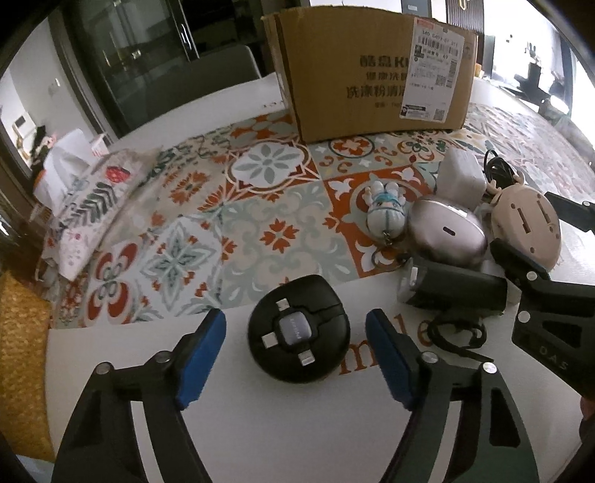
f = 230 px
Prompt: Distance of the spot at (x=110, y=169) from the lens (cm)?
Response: It's about 21.4 cm away.

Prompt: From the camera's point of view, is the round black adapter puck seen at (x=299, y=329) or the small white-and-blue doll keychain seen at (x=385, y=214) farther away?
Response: The small white-and-blue doll keychain, it's more distant.

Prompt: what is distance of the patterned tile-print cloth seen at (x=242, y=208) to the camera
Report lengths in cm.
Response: 19.5 cm from the camera.

